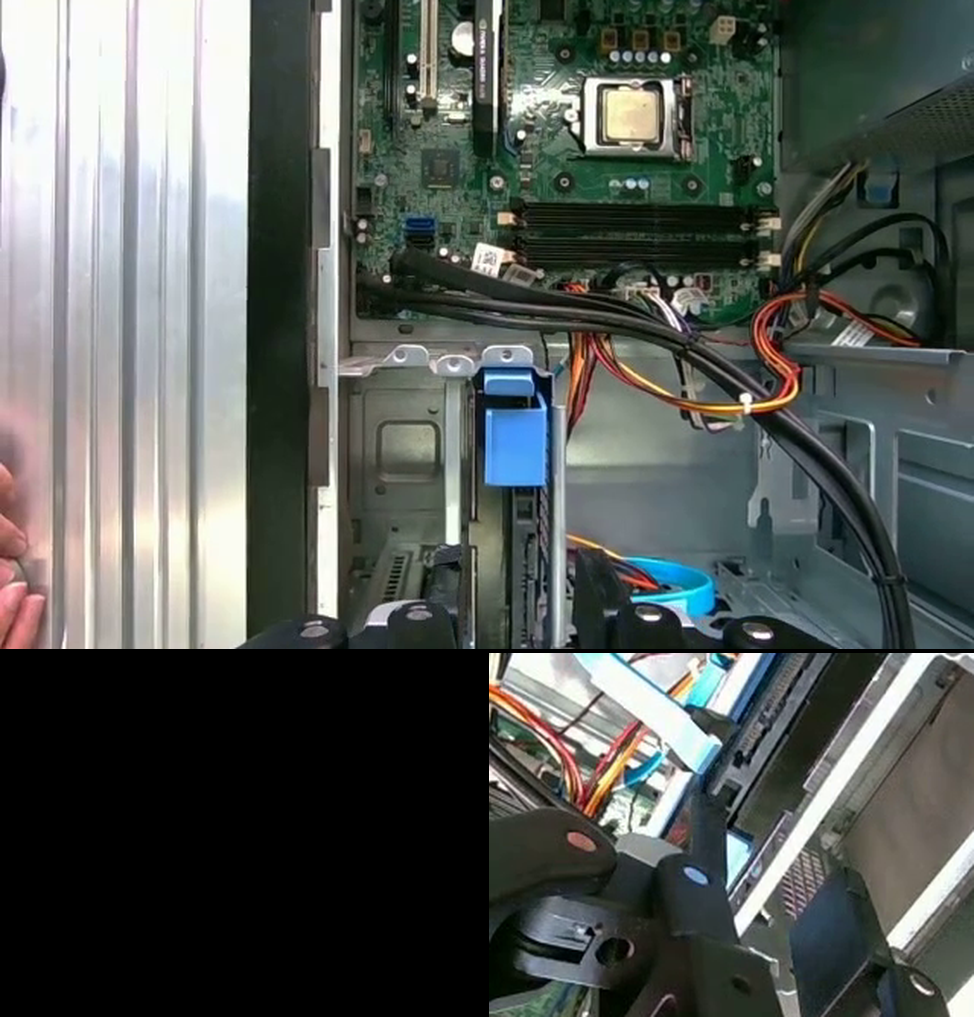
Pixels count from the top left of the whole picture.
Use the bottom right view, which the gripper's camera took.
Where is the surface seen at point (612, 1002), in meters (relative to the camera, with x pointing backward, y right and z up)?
(-0.110, -0.020, -0.028)

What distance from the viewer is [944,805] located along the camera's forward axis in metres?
0.26

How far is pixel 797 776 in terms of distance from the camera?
20.1 centimetres

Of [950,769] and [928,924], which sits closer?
[928,924]

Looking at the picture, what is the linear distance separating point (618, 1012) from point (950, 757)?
0.687ft

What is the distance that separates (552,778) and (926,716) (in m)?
0.18

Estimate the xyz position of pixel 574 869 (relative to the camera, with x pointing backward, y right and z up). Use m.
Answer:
(-0.101, -0.023, -0.005)

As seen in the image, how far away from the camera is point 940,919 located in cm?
19.7

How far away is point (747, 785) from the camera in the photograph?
202mm

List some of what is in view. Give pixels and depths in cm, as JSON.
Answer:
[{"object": "disk", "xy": [776, 707], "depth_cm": 19.3}]

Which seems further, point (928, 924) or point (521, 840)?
point (928, 924)

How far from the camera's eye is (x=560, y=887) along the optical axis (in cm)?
9.9

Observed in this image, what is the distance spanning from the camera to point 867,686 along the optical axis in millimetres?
190

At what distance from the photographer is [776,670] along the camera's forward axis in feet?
0.63

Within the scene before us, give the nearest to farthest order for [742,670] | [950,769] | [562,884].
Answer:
[562,884] → [742,670] → [950,769]

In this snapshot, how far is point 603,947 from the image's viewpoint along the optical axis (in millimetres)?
108

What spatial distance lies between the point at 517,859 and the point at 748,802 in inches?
4.48
